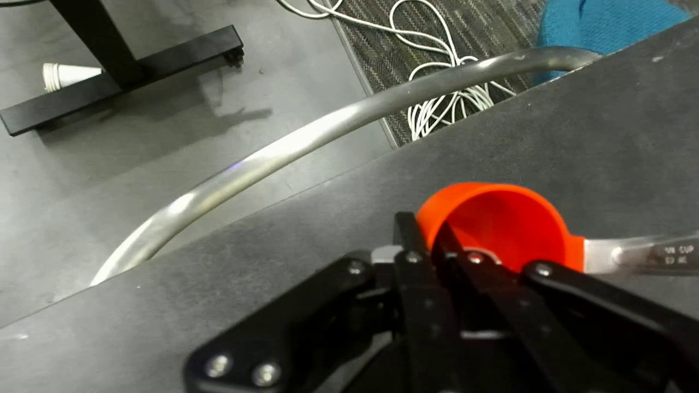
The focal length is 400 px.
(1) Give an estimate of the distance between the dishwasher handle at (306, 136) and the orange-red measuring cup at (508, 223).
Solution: The dishwasher handle at (306, 136) and the orange-red measuring cup at (508, 223) are 21.1 centimetres apart.
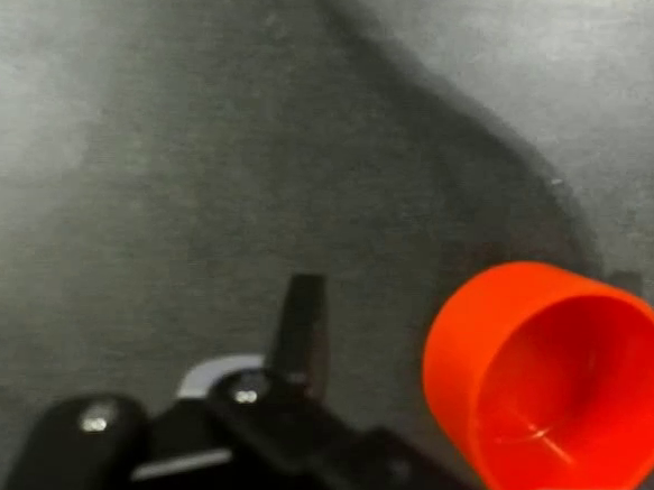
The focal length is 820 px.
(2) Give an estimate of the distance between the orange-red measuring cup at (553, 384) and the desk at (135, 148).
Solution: The orange-red measuring cup at (553, 384) and the desk at (135, 148) are 12.3 centimetres apart.
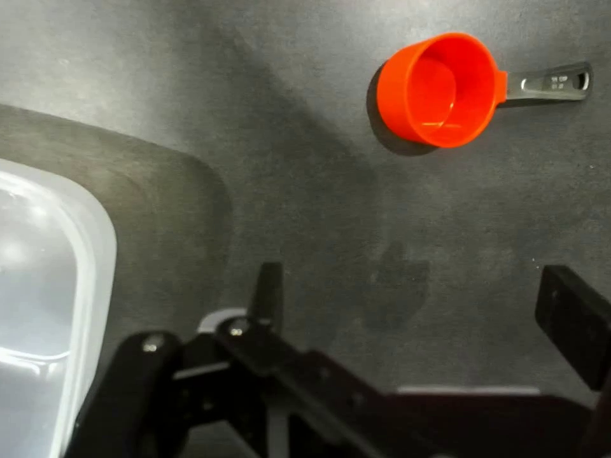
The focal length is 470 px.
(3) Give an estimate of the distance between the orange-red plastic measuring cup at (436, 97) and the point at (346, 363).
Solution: The orange-red plastic measuring cup at (436, 97) and the point at (346, 363) are 17.3 centimetres apart.
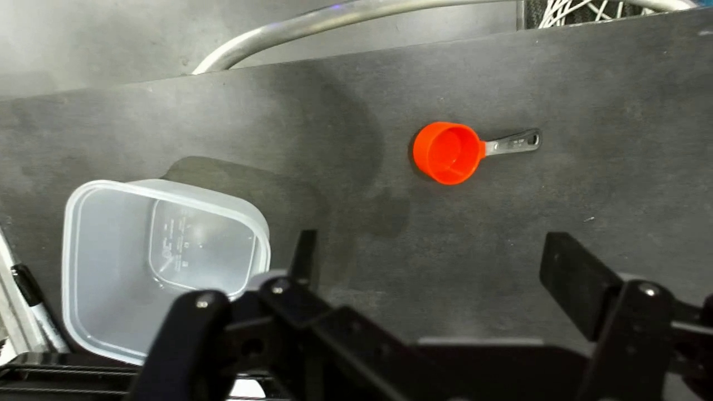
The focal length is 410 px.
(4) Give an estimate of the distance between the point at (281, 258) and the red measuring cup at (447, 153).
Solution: The point at (281, 258) and the red measuring cup at (447, 153) are 20.7 centimetres apart.
